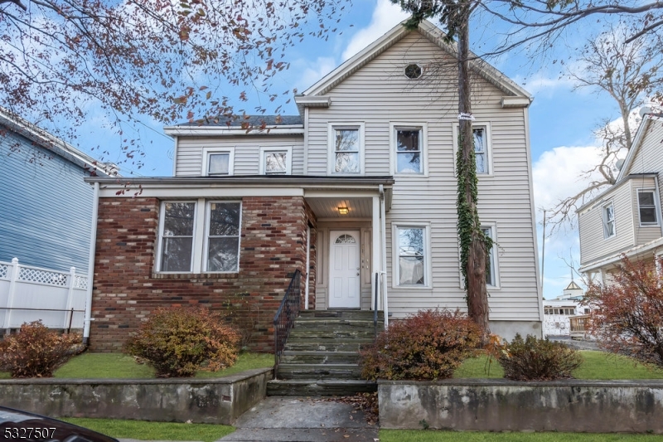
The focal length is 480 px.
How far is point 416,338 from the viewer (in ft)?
21.6

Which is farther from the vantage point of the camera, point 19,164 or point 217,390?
point 19,164

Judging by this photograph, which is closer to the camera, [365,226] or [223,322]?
[223,322]

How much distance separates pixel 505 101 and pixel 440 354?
30.3ft

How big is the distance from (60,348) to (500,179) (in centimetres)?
1093

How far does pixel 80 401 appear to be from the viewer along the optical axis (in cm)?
651

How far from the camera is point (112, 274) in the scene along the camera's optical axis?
1025 centimetres

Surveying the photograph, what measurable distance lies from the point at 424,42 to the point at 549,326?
1706cm

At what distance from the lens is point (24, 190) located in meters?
14.9

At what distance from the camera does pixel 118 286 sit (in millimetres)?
10188

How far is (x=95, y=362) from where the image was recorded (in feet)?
28.4

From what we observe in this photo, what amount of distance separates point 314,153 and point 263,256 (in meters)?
4.36

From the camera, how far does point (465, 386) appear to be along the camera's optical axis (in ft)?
20.2

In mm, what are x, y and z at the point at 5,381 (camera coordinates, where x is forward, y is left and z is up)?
(6727, 4586, -2250)

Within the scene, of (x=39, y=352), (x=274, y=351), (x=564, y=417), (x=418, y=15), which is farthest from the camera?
(x=418, y=15)

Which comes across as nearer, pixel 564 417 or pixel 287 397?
pixel 564 417

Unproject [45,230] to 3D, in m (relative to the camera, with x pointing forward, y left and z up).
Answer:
(15.88, 9.48, -0.30)

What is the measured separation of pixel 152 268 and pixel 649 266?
9632 mm

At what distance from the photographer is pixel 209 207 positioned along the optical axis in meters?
10.8

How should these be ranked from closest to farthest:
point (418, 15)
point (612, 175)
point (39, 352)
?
point (39, 352) → point (418, 15) → point (612, 175)

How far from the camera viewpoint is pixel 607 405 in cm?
603

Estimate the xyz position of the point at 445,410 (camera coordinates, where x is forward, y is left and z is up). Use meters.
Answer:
(6.16, -1.47, -2.43)

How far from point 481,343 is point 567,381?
3564 mm
